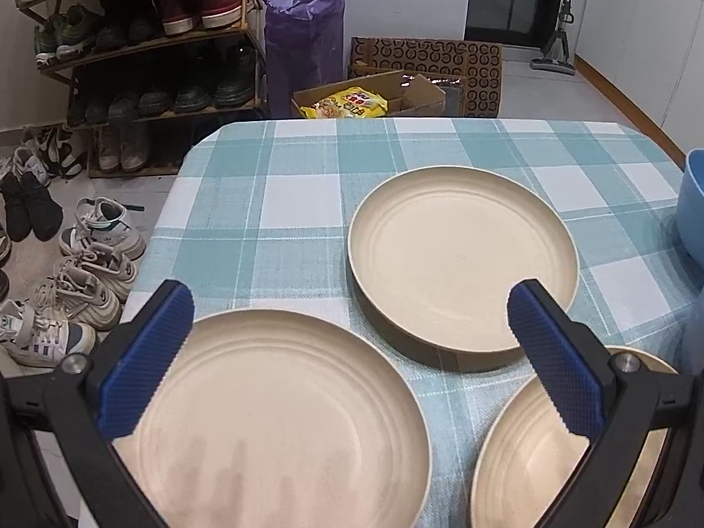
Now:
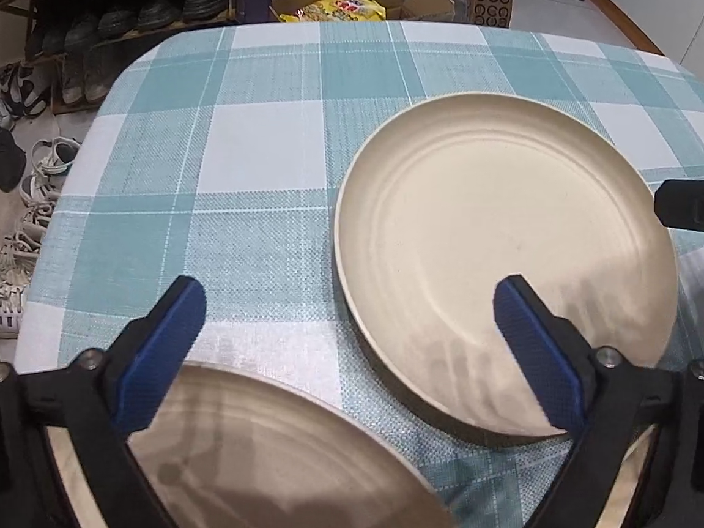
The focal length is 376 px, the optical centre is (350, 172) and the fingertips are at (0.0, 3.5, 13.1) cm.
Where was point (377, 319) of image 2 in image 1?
[377, 296]
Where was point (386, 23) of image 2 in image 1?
[384, 119]
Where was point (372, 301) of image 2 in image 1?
[372, 287]
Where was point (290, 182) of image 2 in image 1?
[319, 222]
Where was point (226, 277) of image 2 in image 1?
[280, 274]
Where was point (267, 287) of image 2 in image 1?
[306, 279]
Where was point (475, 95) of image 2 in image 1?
[437, 168]
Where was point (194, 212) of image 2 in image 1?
[258, 239]
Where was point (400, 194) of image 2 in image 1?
[387, 228]
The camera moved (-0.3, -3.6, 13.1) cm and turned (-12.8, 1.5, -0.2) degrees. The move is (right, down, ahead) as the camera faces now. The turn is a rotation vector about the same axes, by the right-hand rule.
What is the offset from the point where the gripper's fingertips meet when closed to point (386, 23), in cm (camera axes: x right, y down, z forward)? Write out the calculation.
In image 1: (384, 119)
Lens distortion: too large to triangulate
Depth ≈ 32.7 cm
Right of the camera ≈ 3.3 cm
Down from the camera ≈ -13.7 cm
From the fingertips = (right, down, depth) − fingertips = (3.3, -13.7, 32.7) − (0.0, 3.5, 13.1) = (3.3, -17.2, 19.6) cm
Between the fingers? no
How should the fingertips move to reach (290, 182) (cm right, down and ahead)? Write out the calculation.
In image 1: (319, 222)
Lens distortion: small
Without the rotation = (319, 222) rotated by (12.8, -1.5, 0.2) degrees = (309, 138)
Parallax in y = 138 − 182 = -44 px
Pixels from centre = 138 − 172 = -34 px
Depth = (focal length × move down − pixels from centre × move ahead) ÷ parallax = (376 × (-3.6) − (-34) × 13.1) ÷ (-44) = (-1353.6 − (-445.4)) ÷ (-44) = -908.2 ÷ (-44) = 20.6 cm
Right of the camera = (x − centre x) × depth ÷ focal length = (290 − 350) × 20.6 ÷ 376 = -3.3 cm
Down from the camera = (y − centre y) × depth ÷ focal length = (182 − 172) × 20.6 ÷ 376 = 0.5 cm
From the fingertips = (right, down, depth) − fingertips = (-3.3, 0.5, 20.6) − (0.0, 3.5, 13.1) = (-3.3, -3.0, 7.5) cm
Between the fingers? no
